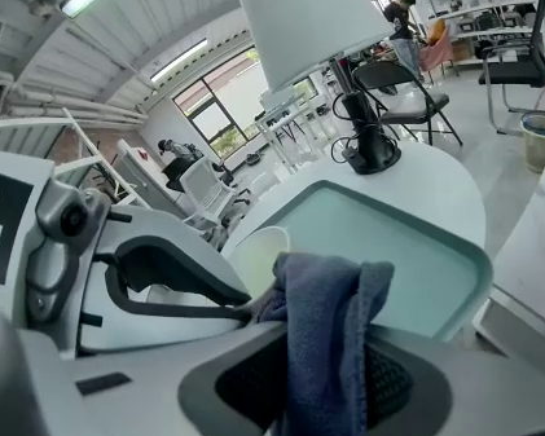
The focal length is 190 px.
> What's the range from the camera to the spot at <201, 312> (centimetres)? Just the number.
11.1
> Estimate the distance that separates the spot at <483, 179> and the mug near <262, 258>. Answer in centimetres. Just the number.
134.7
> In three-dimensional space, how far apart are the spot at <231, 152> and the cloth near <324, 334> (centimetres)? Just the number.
479.0
